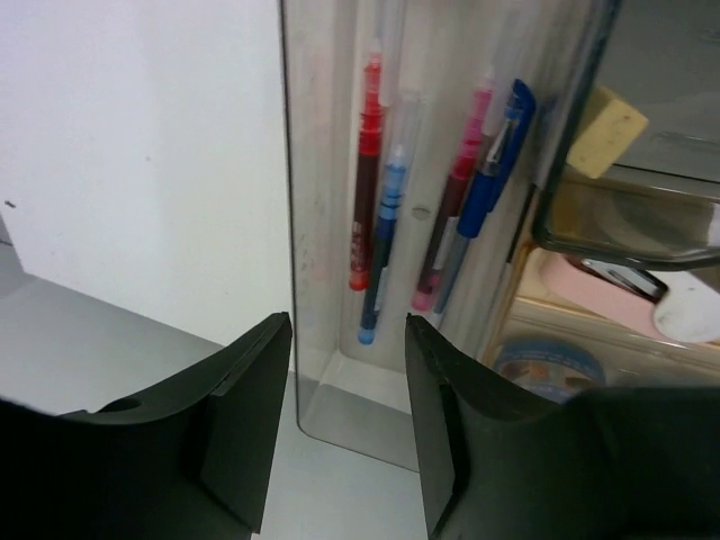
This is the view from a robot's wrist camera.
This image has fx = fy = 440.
> Relative to the beige eraser, is the camera's pointing error a leftward one?
A) yes
B) no
A) yes
> If the robot grabbed at the view's centre and missed the beige eraser, which way should the next attempt move, left or right?
A) right
B) left
A) right
> Slicing the image top to bottom at a point between the blue pen seen at (491, 179) and the red pen seen at (371, 118), would the blue pen seen at (491, 179) be in the right or left half?
A) left
B) right
B) right
> If the arm is centered on the red pen seen at (371, 118) and needs to be centered on the blue pen seen at (491, 179), does it move left or right in the camera view?
A) left
B) right
B) right
